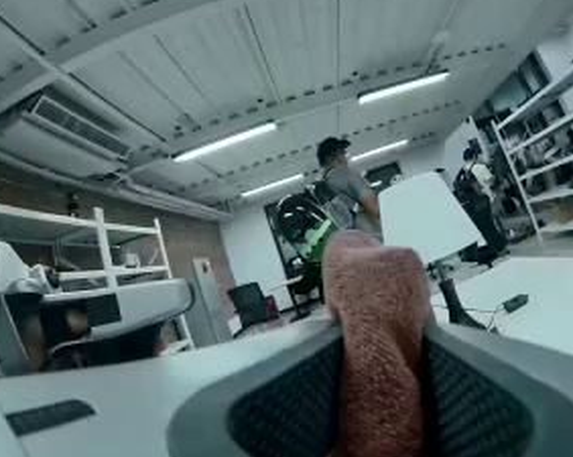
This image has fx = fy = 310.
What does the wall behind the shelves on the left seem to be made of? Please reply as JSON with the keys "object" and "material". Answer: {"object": "wall", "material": "brick"}
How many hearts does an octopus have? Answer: An octopus has three hearts.
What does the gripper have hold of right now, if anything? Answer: It appears to be holding a soft, reddish-brown textured fabric item between its jaws.
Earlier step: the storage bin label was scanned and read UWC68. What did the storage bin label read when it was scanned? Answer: UWC68
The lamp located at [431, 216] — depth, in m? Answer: 0.55 m
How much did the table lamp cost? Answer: Can't tell from the photo.
